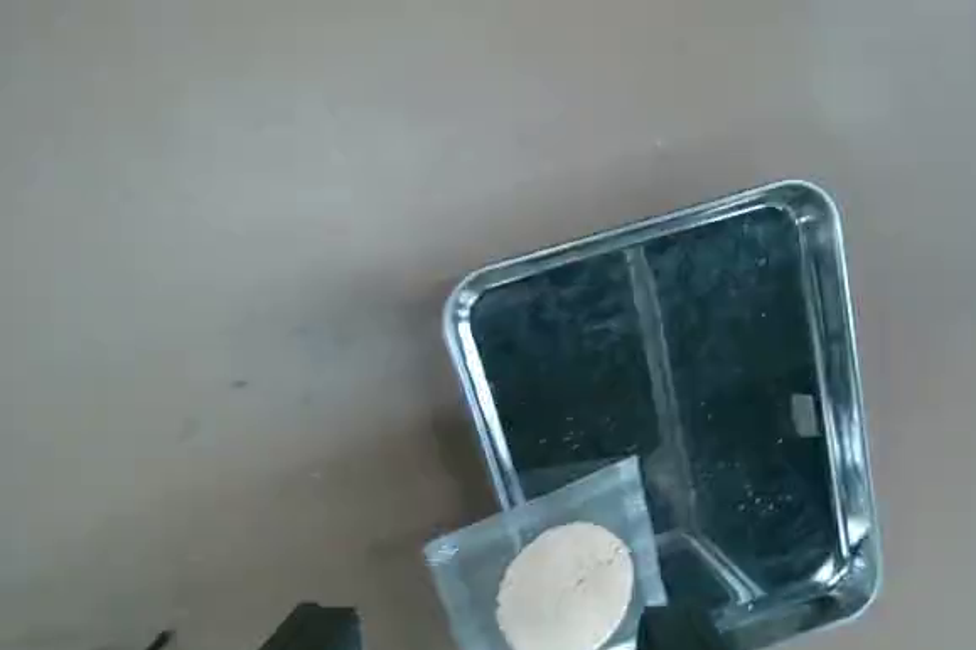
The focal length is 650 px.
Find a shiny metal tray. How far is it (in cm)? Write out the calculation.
Location: (680, 340)
Edges: (496, 493), (859, 389)
Size in the image = √((859 - 496)² + (493 - 389)²) = 378 px
Physical size ≈ 20.4 cm
Depth = focal length × physical size / size in the image = 650 × 20.4 / 378 = 35.1 cm
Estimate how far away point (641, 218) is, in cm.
32.9
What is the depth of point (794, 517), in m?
0.390
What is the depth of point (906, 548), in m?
0.410
